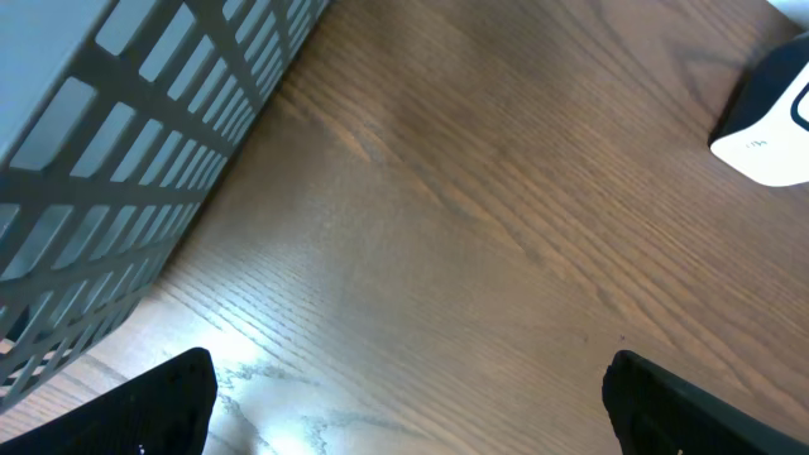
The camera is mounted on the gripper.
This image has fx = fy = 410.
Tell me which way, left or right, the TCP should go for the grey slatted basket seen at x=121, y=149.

Left

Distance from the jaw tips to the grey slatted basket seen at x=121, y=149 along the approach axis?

70 mm

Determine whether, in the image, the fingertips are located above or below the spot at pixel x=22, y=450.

Above

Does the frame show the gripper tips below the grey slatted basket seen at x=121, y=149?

Yes

